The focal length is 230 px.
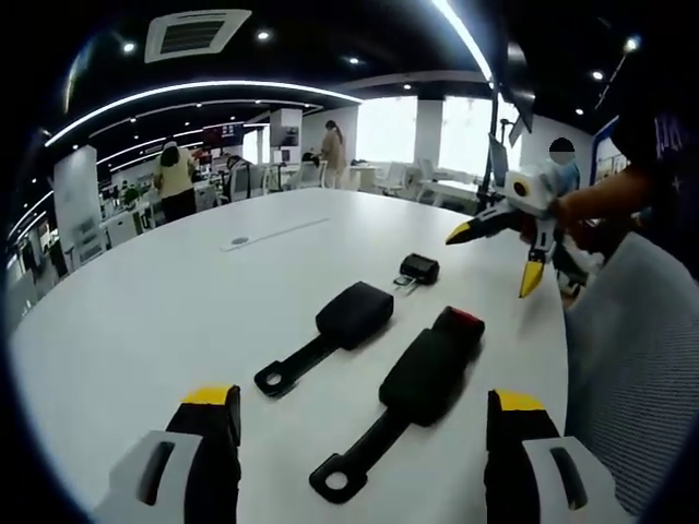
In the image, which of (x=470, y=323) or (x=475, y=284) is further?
(x=475, y=284)

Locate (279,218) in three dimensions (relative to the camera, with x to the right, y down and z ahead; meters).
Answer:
(-0.214, -0.157, 0.572)

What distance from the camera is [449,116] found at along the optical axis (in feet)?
11.10

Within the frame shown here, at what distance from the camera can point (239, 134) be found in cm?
407.5

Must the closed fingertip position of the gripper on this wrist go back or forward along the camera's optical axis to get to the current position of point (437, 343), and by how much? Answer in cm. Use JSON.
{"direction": "forward", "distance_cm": 6.1}

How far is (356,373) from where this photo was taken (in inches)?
7.37

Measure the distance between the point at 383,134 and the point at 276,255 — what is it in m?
4.98

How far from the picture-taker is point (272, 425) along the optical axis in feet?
0.46

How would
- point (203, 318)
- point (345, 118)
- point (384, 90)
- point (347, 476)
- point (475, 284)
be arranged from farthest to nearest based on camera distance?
point (345, 118)
point (384, 90)
point (475, 284)
point (203, 318)
point (347, 476)

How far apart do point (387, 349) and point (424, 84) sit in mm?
5017

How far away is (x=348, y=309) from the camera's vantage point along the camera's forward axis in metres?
0.22

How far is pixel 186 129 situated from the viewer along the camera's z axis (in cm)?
388.4

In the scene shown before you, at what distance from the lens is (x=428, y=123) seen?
366.9 cm

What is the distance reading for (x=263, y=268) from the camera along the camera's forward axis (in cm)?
34.1

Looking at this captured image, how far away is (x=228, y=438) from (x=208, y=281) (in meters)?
0.31

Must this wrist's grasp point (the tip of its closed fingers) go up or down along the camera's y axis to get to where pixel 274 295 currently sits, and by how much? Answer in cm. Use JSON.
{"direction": "up", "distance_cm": 3.7}

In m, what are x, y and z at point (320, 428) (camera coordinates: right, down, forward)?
(-0.029, 0.109, 0.141)

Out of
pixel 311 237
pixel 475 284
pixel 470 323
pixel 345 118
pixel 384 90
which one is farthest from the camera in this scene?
pixel 345 118

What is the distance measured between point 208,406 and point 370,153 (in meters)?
5.37

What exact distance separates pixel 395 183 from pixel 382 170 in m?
0.73

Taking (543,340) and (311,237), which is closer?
(543,340)

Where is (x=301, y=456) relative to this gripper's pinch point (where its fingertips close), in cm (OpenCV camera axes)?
(-4.3, 6.3, 0.4)

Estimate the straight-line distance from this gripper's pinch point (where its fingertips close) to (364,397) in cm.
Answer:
6.2

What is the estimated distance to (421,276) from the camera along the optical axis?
317 millimetres

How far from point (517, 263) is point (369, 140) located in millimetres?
5090

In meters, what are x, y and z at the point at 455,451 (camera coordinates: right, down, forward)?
(0.069, 0.124, 0.122)

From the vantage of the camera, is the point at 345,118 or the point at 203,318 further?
the point at 345,118
